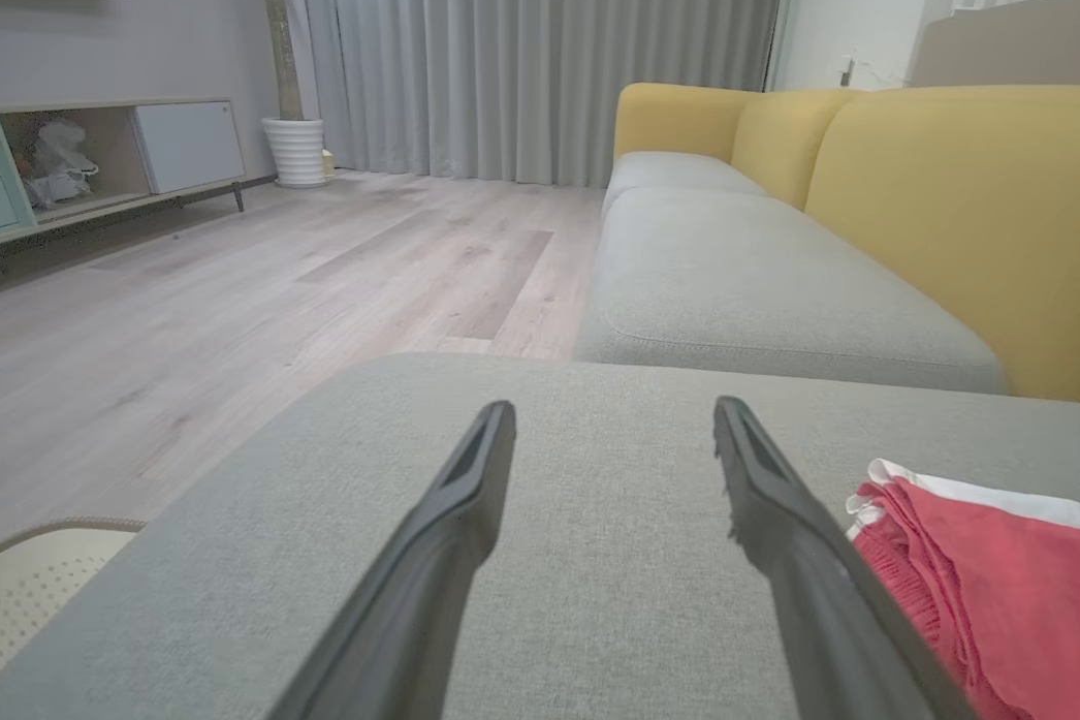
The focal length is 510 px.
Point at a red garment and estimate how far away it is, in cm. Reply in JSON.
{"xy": [1025, 588], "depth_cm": 20.3}
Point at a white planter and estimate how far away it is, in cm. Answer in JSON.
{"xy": [295, 138], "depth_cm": 285.3}
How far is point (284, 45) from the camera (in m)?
2.734
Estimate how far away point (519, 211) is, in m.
2.785
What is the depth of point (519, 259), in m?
1.974
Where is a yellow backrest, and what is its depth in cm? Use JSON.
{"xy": [1061, 202], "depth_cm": 63.3}
